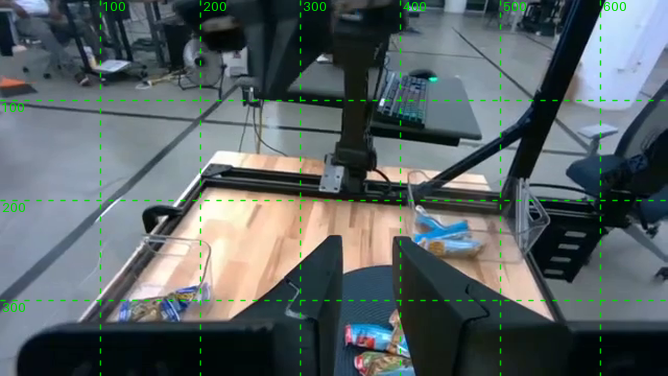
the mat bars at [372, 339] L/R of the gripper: right
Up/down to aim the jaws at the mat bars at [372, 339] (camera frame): down
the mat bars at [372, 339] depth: 494 millimeters
